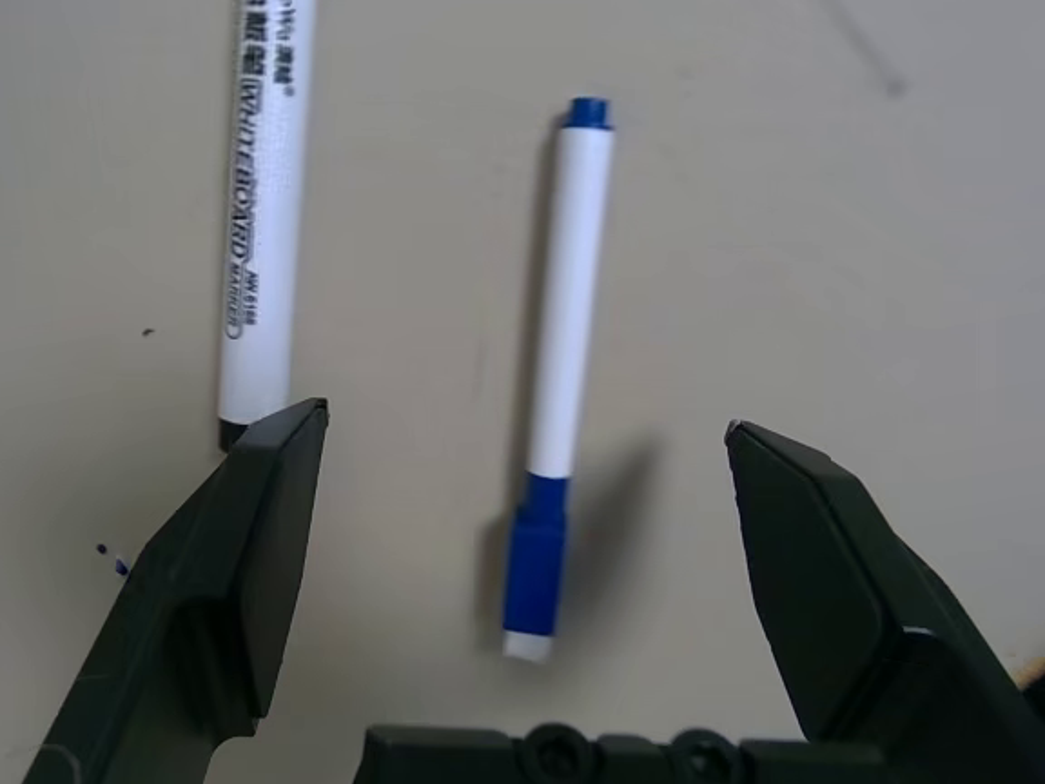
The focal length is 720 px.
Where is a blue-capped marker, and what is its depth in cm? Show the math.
Position in the image: (565, 323)
Edge pixels: (524, 660), (589, 97)
Span in the image = sqrt((589 - 524)^2 + (660 - 97)^2) = 567 px
Actual span ≈ 11.4 cm
Depth = focal length * actual span / span in the image = 720 * 11.4 / 567 = 14.5 cm
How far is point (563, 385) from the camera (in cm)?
13.9
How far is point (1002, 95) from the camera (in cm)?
11.7
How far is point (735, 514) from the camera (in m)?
0.144
